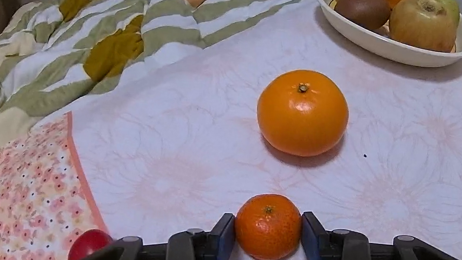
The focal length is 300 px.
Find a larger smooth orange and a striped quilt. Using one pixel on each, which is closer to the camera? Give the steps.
Larger smooth orange: pixel (302, 109), depth ≈ 16.9 cm
Striped quilt: pixel (62, 50), depth ≈ 56.4 cm
Comparison: 16.9 < 56.4
Closer to the camera: larger smooth orange
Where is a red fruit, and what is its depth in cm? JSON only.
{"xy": [92, 240], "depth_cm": 13.9}
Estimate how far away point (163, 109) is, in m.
0.22
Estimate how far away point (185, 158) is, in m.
0.20
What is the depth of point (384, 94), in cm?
24.0
